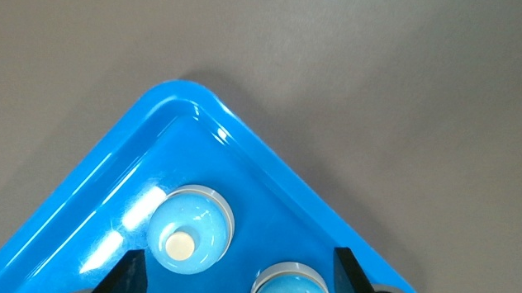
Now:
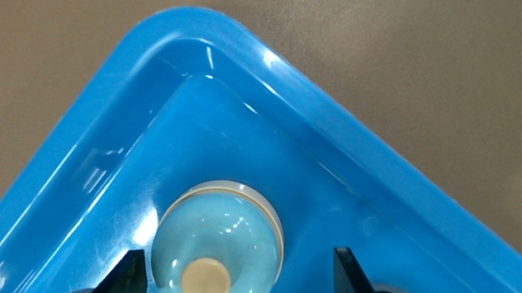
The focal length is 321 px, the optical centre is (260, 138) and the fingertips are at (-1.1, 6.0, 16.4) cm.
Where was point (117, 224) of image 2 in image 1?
[127, 207]
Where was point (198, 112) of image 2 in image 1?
[186, 140]
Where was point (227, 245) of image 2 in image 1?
[195, 226]
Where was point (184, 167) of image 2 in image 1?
[175, 174]
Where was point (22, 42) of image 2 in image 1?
[72, 80]
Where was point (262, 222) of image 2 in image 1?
[219, 214]
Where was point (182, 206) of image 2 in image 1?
[171, 200]
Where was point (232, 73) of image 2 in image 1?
[209, 121]
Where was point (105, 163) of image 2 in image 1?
[123, 167]
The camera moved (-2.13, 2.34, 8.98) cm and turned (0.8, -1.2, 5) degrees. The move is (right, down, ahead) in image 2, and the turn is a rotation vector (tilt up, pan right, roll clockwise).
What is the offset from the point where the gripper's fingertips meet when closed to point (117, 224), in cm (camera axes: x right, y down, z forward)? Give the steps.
Same point in image 1: (127, 207)
Lens distortion: small
Without the rotation = (127, 207) rotated by (-0.8, 1.2, -5) degrees = (141, 222)
Disparity in x = 141 - 117 = 24 px
Pixels from centre = 141 - 260 = -119 px
Depth = (focal length * move right - pixels from centre * move ahead) / disparity = (321 * (-2.13) - (-119) * 8.98) / 24 = (-683.73 - (-1068.62)) / 24 = 384.89 / 24 = 16.0 cm
Right of the camera = (x - centre x) * depth / focal length = (117 - 260) * 16.0 / 321 = -7.1 cm
Down from the camera = (y - centre y) * depth / focal length = (224 - 138) * 16.0 / 321 = 4.3 cm
From the fingertips = (right, down, depth) - fingertips = (-7.1, 4.3, 16.0) - (-1.1, 6.0, 16.4) = (-6.0, -1.7, -0.4) cm
If I closed now, would that point be between the fingertips? no
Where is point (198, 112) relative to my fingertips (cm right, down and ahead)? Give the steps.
Same point in image 1: (186, 140)
Lens distortion: small
Without the rotation = (186, 140) rotated by (-0.8, 1.2, -5) degrees = (194, 151)
Disparity in y = 151 - 112 = 39 px
Pixels from centre = 151 - 138 = 13 px
Depth = (focal length * move down - pixels from centre * move ahead) / disparity = (321 * 2.34 - 13 * 8.98) / 39 = (751.14 - 116.74) / 39 = 634.4 / 39 = 16.3 cm
Right of the camera = (x - centre x) * depth / focal length = (198 - 260) * 16.3 / 321 = -3.1 cm
Down from the camera = (y - centre y) * depth / focal length = (112 - 138) * 16.3 / 321 = -1.3 cm
From the fingertips = (right, down, depth) - fingertips = (-3.1, -1.3, 16.3) - (-1.1, 6.0, 16.4) = (-2.0, -7.3, -0.1) cm
If I closed now, would that point be between the fingertips? no
